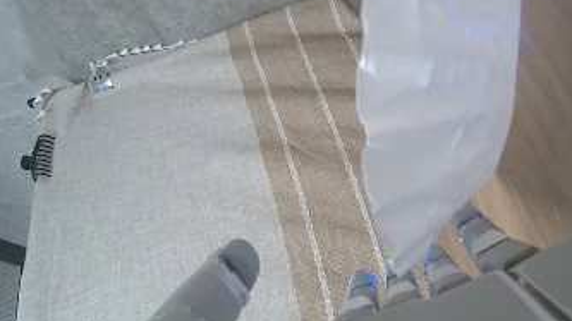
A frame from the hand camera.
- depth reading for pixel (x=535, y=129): 16 cm
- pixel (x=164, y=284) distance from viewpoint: 79 cm
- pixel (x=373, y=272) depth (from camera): 65 cm
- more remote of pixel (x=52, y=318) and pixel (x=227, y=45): Pixel (x=227, y=45)
